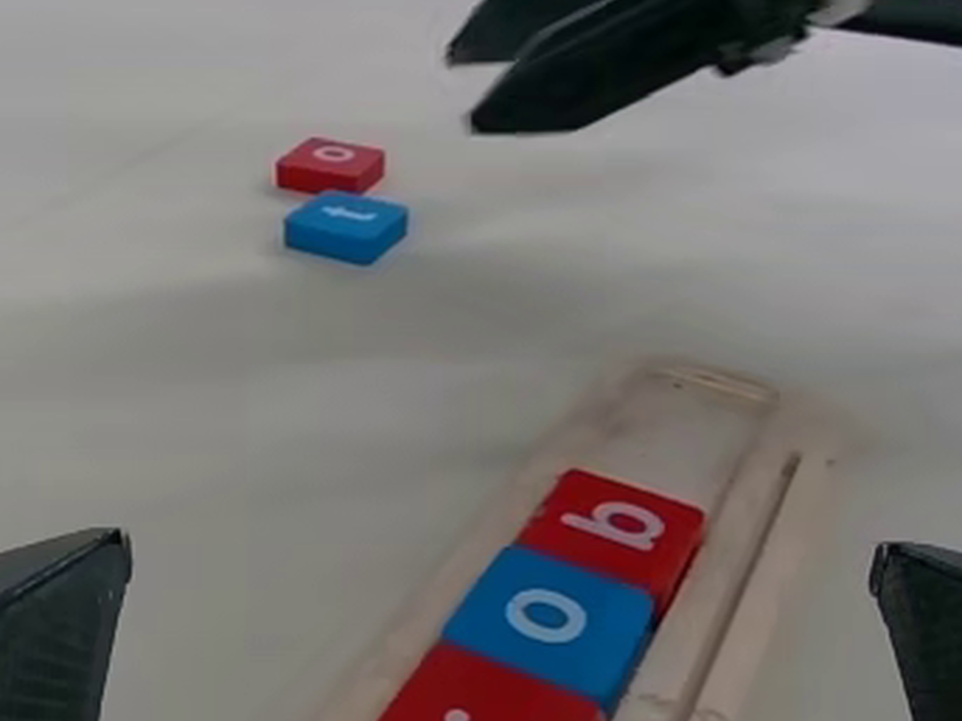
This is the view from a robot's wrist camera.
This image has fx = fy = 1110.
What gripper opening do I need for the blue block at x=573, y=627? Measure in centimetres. ~3.1 centimetres.
